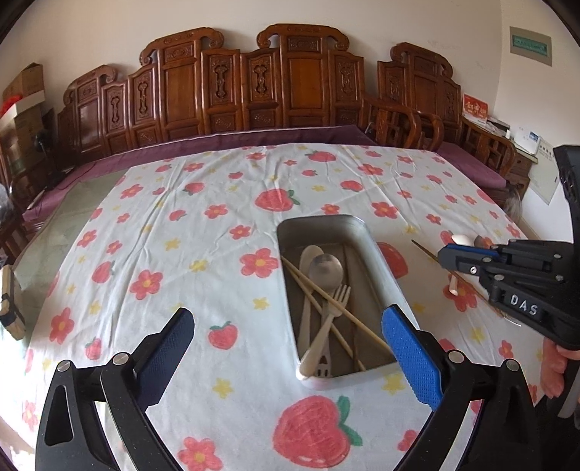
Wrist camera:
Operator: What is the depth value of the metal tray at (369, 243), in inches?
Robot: 11.5 in or so.
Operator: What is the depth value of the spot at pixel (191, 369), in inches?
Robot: 8.1 in or so.
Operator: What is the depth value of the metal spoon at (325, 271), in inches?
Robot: 11.2 in or so.
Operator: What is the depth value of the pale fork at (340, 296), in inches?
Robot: 10.8 in or so.
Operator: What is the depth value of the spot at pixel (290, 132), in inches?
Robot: 43.6 in or so.
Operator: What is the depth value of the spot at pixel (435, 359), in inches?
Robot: 2.5 in or so.
